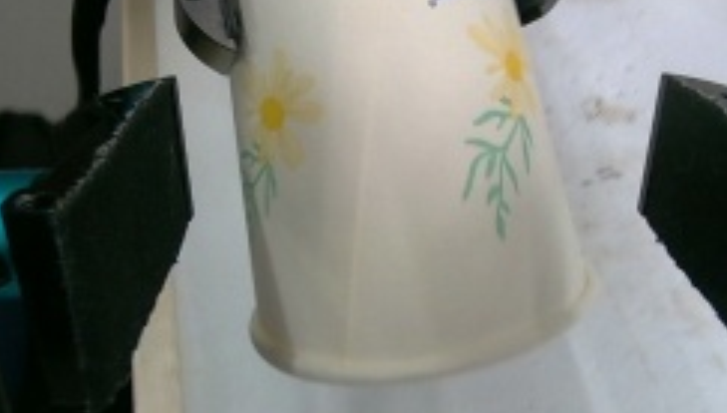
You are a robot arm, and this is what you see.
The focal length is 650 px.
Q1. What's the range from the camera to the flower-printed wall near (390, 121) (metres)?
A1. About 0.099 metres from the camera.

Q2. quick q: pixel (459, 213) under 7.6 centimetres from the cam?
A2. no

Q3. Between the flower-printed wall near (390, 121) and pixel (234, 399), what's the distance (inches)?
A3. The distance is about 5.2 inches.

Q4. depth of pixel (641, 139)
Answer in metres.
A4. Its depth is about 0.253 metres.

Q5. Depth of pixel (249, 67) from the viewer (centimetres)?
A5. About 10.7 centimetres from the camera.

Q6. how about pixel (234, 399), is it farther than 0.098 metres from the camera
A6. yes

